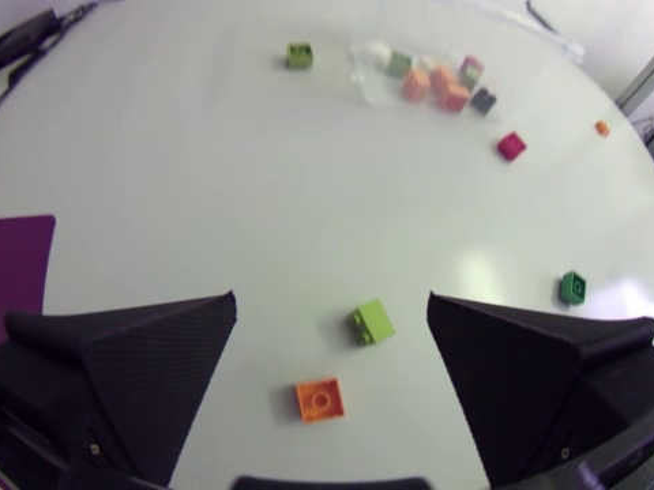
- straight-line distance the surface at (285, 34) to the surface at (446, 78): 25.5 centimeters
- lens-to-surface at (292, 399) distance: 22.6 centimeters
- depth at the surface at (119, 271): 23.8 centimeters
